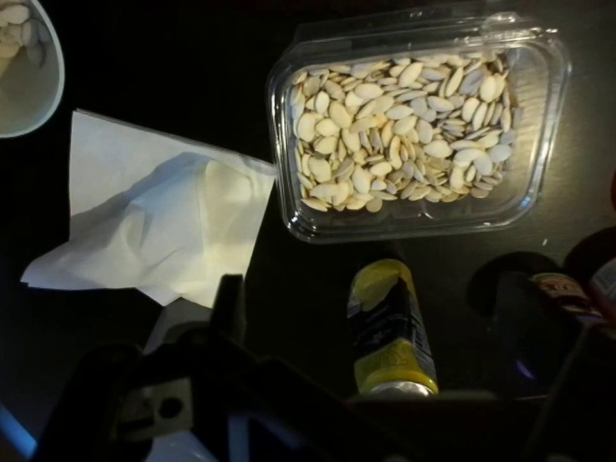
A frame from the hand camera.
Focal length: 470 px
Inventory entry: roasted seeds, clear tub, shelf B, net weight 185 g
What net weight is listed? 185 g
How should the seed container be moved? Keep it level and grip it gently so the thin plastic doesn't bend and the seeds don't spill.
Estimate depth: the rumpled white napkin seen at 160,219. 38.7 centimetres.
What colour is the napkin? White
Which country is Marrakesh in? Morocco
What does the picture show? A dark tabletop holds a clear plastic container of seeds, white napkins, a yellow-and-black can and part of a pale cup or bowl, with dark gripper parts at the bottom edge.
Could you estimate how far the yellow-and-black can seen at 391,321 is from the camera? 37.4 centimetres.
